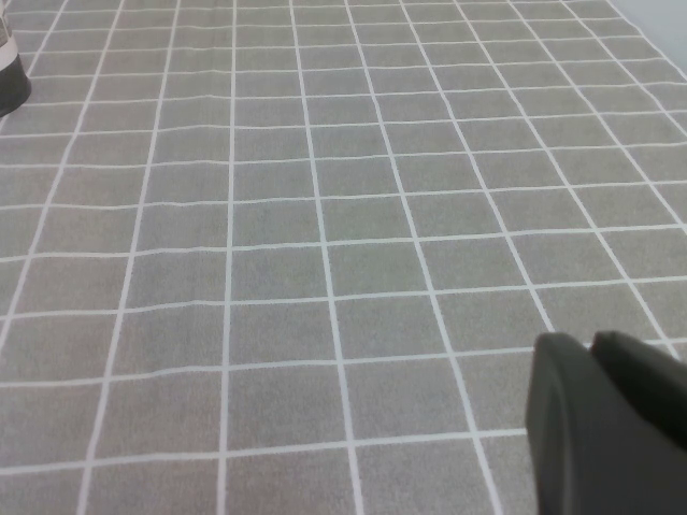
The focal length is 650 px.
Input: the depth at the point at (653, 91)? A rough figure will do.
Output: 47cm
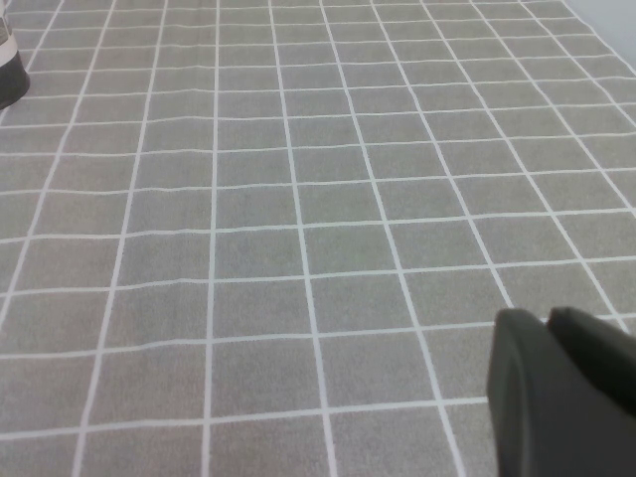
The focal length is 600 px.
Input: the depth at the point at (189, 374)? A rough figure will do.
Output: 26cm
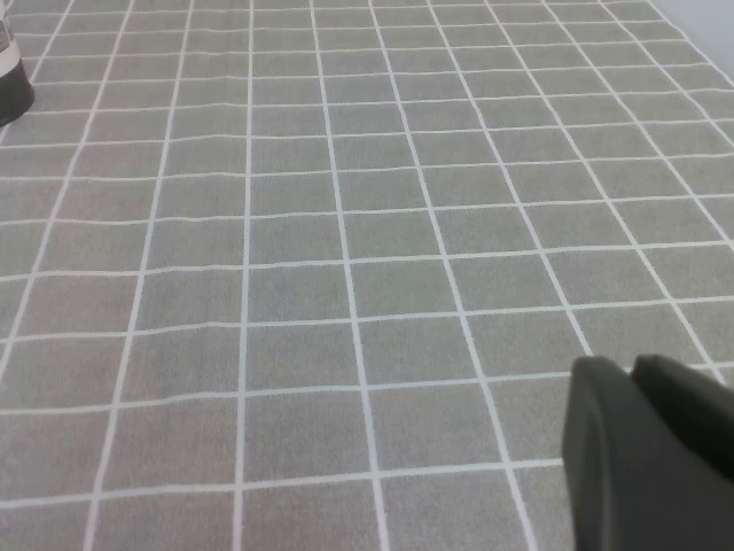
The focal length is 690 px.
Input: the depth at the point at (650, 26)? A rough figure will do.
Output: 55cm
